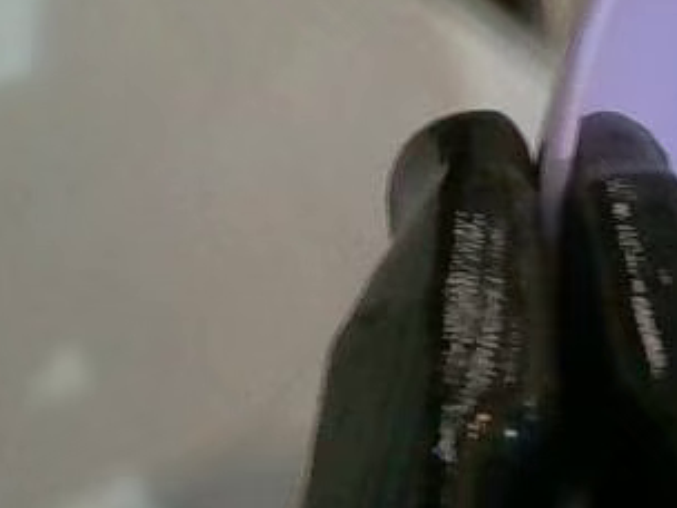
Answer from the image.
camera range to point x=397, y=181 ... 3.4 inches
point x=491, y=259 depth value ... 2.7 inches
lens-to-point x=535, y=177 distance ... 3.2 inches
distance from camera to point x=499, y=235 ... 2.7 inches
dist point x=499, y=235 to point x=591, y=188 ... 0.4 inches
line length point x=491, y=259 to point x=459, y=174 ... 0.4 inches
